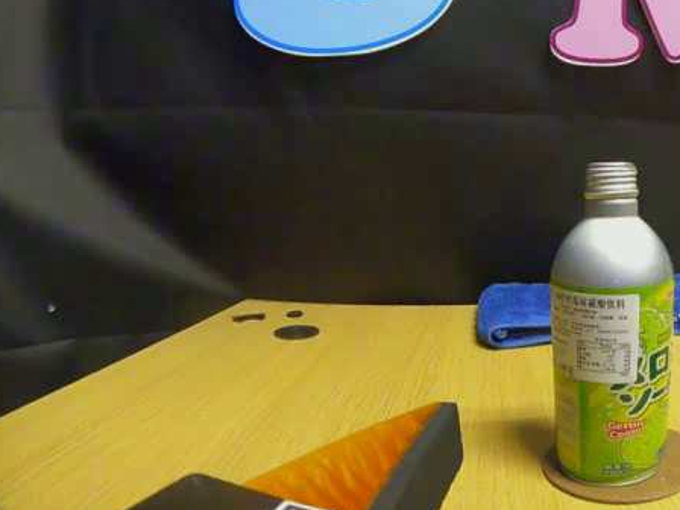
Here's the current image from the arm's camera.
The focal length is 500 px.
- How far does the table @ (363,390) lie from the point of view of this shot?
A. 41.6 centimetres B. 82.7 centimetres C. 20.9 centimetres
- A. 41.6 centimetres
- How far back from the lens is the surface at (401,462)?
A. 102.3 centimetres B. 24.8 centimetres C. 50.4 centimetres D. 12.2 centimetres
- D. 12.2 centimetres
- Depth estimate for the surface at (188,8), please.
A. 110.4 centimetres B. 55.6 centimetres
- B. 55.6 centimetres
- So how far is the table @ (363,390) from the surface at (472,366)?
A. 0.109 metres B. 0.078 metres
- A. 0.109 metres
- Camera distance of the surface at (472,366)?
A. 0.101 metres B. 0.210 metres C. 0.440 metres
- C. 0.440 metres
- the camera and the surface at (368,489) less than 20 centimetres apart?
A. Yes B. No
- A. Yes
